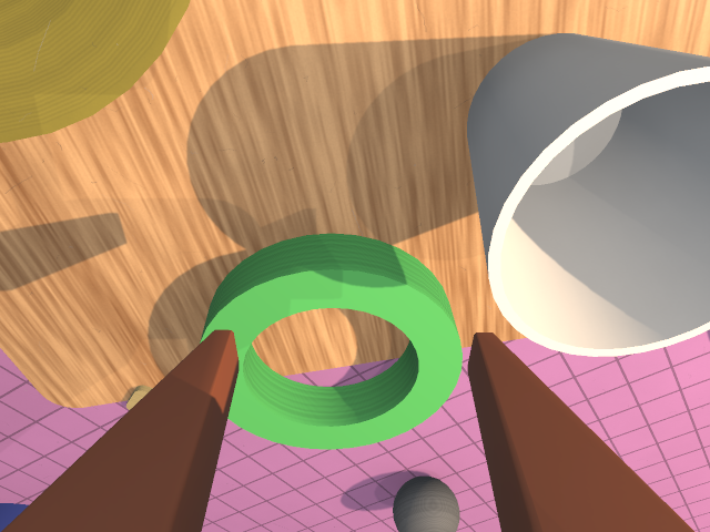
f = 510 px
Which is closer to your fingertips, the ball or the roll of tape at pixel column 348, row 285? Format: JSON

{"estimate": "roll of tape"}

Along the tool's pointing axis, how far past the tip is the cup (cm)? Round it. Format: JSON

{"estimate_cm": 8}

Does the TCP fall short of the spot at pixel column 385, row 360 after 20 cm along its heading? Format: JSON

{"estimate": false}

Ignoring left-right and up-down, how far ahead of the fingers along the approach axis is the spot at pixel column 516, row 110 (cm)? Round it. Format: JSON

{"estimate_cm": 5}

